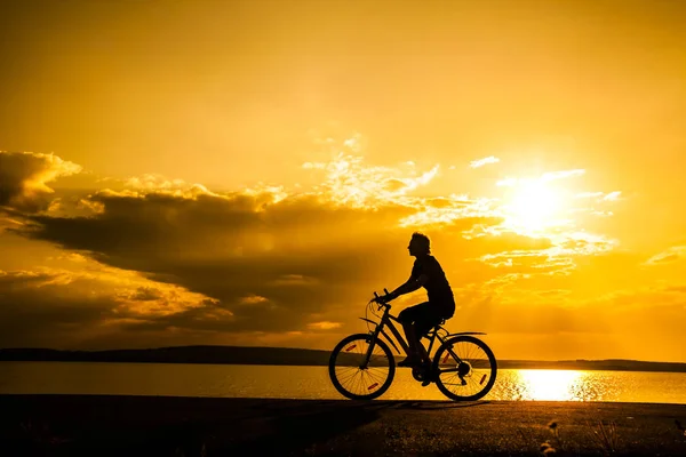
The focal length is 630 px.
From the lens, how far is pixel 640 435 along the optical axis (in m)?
7.62

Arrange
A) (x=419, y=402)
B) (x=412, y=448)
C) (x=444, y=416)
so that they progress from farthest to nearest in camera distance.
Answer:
(x=419, y=402), (x=444, y=416), (x=412, y=448)

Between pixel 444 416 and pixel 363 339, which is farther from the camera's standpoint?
pixel 363 339

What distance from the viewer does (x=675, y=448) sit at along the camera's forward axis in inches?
278

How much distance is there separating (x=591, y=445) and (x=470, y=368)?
462 cm

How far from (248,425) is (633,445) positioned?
14.6 ft

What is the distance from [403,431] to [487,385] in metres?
4.66

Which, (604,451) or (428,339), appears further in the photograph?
(428,339)

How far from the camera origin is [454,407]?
10039mm

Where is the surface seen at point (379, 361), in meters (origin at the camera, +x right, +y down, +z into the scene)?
(0.65, 2.40, 11.41)

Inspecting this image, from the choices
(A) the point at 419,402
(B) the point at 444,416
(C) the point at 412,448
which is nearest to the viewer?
(C) the point at 412,448

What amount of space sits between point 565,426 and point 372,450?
9.80 feet

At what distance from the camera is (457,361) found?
37.9ft

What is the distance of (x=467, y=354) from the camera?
11.8m

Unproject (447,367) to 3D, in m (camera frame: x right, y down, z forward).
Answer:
(1.91, 2.53, 11.53)

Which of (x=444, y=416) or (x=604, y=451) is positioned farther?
(x=444, y=416)

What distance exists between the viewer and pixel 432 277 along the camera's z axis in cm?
1107

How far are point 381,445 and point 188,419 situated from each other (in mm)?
2757

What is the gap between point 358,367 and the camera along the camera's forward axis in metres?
11.6

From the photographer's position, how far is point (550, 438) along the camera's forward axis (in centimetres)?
727

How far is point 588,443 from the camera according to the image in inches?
277

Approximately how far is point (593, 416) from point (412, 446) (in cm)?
368

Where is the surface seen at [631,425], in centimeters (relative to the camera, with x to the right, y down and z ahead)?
(381, 260, 835)
